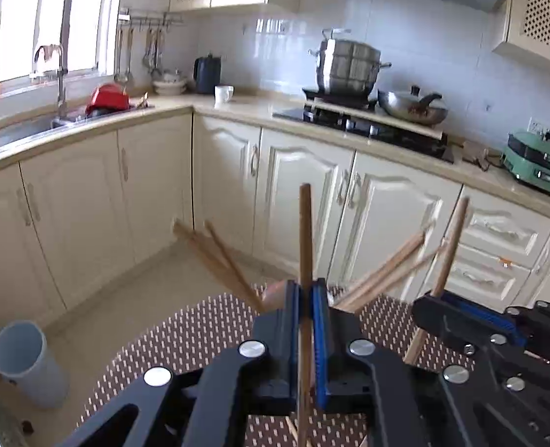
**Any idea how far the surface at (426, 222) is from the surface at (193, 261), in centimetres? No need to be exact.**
It comes to 114 cm.

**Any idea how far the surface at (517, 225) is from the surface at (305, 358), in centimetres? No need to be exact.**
It comes to 110 cm.

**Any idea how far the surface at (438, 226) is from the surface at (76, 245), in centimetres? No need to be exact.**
It comes to 140 cm.

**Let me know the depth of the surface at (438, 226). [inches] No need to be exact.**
The surface at (438, 226) sits about 39 in away.

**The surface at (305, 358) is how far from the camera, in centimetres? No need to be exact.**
Roughly 11 cm from the viewpoint.

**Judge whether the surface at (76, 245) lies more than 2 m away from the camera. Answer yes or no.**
no

